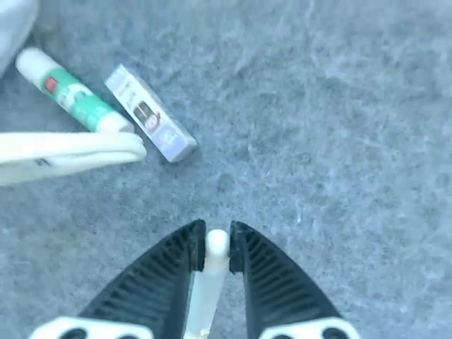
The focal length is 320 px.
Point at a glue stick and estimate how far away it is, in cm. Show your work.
Pixel: (67, 95)
Opposite edges: (63, 109), (83, 84)
Size in the image = √((83 - 63)² + (109 - 84)²) = 32 px
Actual size ≈ 1.9 cm
Depth = focal length × actual size / size in the image = 320 × 1.9 / 32 = 19.0 cm
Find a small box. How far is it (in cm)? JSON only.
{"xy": [150, 114], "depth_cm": 17.9}
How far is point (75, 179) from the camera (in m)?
0.215
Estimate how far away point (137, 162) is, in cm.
20.0
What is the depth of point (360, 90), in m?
0.159
